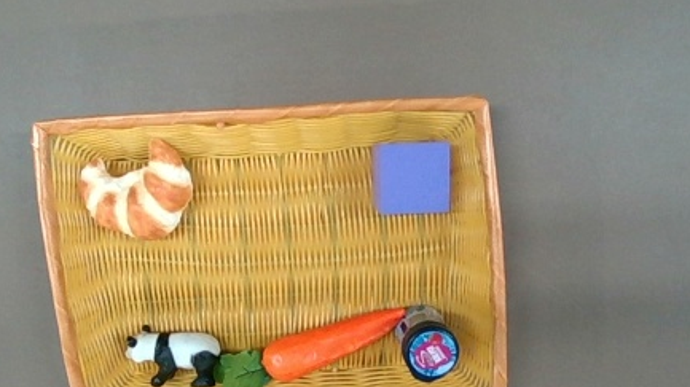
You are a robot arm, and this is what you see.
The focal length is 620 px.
Which object would measure longer with a ruler, the basket at (282, 246) or the block at (410, 169)? basket
To get to the croissant in this view, which way must the basket at (282, 246) slide, left or right? left
To put the block at (410, 169) where the basket at (282, 246) is, should it go right or left in the photo? left
